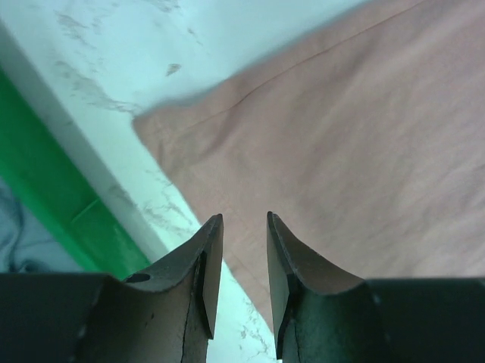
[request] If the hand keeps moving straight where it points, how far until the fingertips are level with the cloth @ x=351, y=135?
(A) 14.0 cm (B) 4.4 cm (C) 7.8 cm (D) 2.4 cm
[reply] (C) 7.8 cm
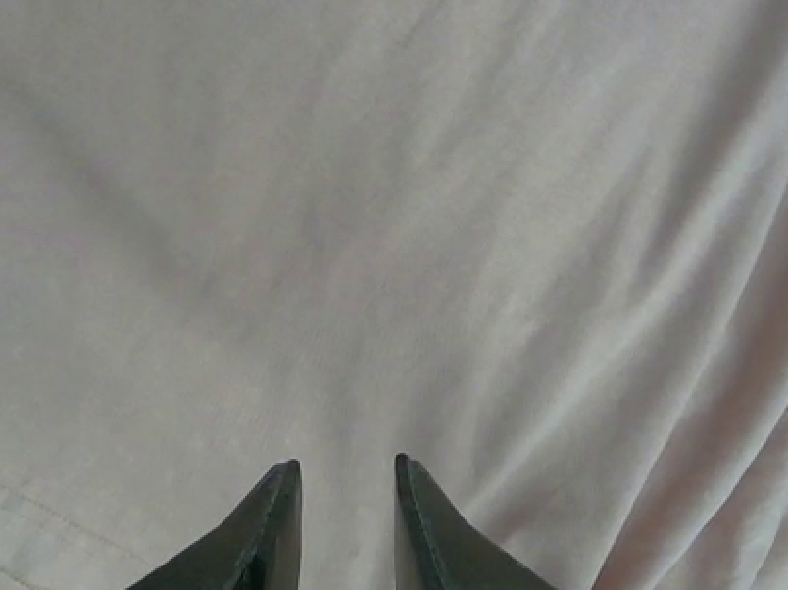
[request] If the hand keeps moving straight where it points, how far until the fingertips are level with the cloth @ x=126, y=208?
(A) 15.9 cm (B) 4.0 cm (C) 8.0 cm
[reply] (C) 8.0 cm
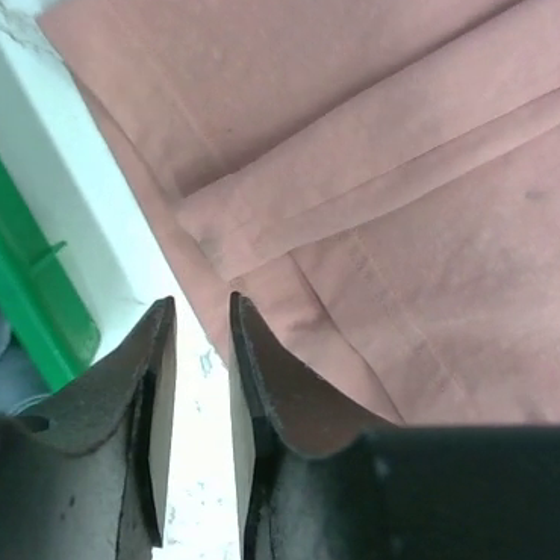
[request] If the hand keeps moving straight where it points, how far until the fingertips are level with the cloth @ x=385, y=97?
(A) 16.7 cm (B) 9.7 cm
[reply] (B) 9.7 cm
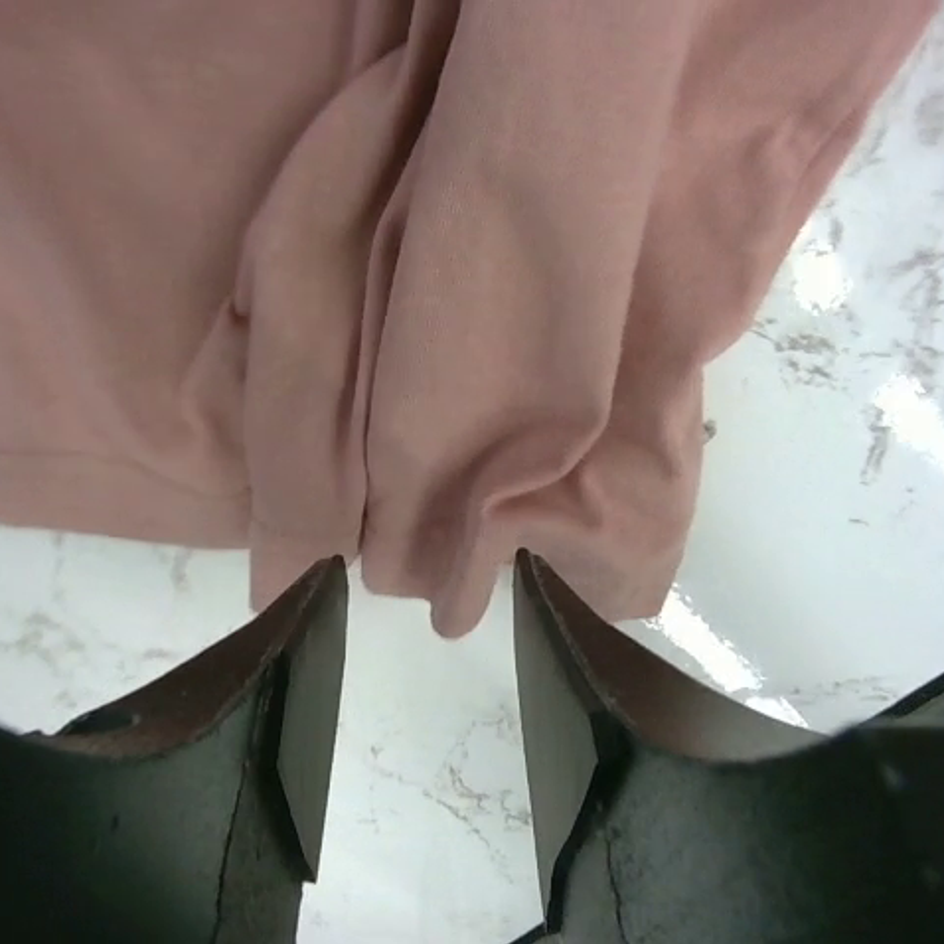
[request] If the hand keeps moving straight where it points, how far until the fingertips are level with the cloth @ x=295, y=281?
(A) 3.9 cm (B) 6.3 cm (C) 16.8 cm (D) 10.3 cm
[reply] (B) 6.3 cm
